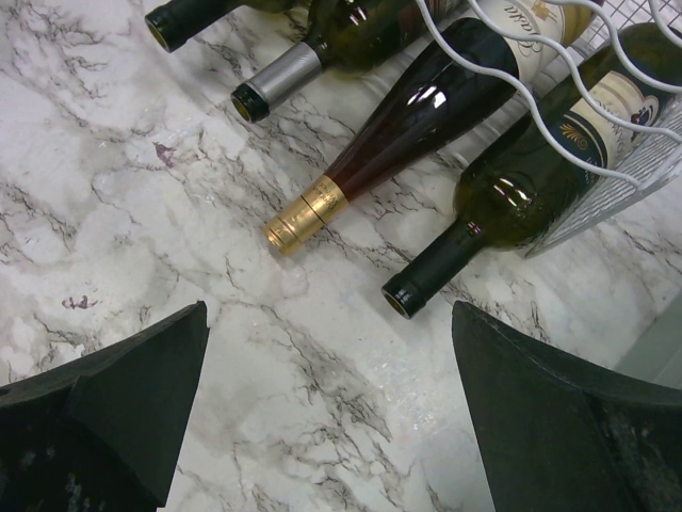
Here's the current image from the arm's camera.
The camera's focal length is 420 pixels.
If we want the wine bottle at 519,187 and the gold cap at 315,207 less likely to touch, which way should the gold cap at 315,207 be nudged sideways in the picture, left or right?
[a] right
[b] left
b
If a tool sits on the left side of the wine bottle at 519,187 in the camera's view and pushes it sideways, will the wine bottle at 519,187 move away from the gripper?
[a] yes
[b] no
a
